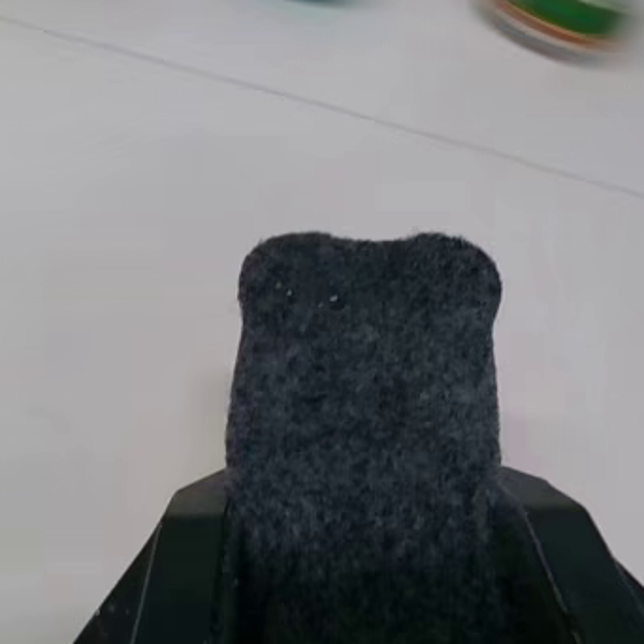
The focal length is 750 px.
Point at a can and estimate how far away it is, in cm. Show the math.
Position in the image: (575, 12)
Endpoints: (490, 12), (631, 12)
Size in pixels = 631 - 490 = 141 px
Actual size ≈ 5.5 cm
Depth = focal length · actual size / size in pixels = 750 · 5.5 / 141 = 29.3 cm
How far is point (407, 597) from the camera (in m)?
0.074
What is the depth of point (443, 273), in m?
0.094
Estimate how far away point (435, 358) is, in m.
0.088
